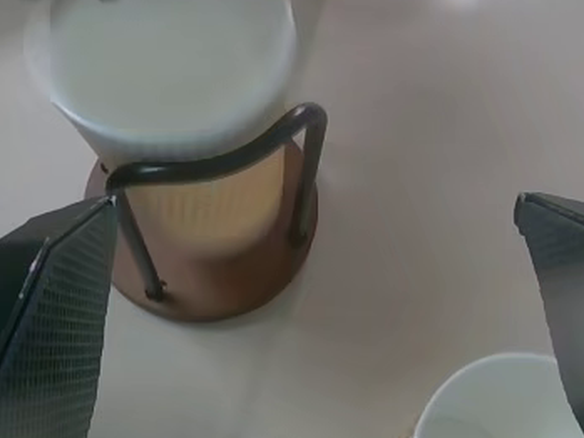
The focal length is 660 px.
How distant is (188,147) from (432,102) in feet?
0.634

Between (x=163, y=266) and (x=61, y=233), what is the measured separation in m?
0.206

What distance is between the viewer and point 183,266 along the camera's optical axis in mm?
283

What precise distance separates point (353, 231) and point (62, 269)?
9.22 inches

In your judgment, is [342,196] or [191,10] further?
[342,196]

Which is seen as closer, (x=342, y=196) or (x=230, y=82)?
(x=230, y=82)

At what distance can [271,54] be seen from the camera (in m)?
0.182

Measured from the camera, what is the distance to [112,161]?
188 mm

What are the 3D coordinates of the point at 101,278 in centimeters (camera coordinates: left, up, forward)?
(2.7, -0.8, 9.2)

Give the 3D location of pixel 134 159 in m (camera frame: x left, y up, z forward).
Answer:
(0.043, 0.017, 0.180)

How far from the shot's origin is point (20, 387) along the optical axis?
0.065 metres

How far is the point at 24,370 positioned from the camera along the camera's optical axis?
0.066 metres

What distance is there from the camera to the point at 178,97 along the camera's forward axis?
175 millimetres

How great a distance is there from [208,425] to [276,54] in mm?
156

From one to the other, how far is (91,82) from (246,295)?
0.134 meters

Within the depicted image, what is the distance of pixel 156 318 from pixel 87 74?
134mm

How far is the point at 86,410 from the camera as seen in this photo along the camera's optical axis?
0.086 m

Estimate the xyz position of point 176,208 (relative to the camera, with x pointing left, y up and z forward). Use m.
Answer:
(0.039, 0.004, 0.219)

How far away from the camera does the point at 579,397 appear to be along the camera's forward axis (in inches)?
3.47

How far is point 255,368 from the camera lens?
0.277m
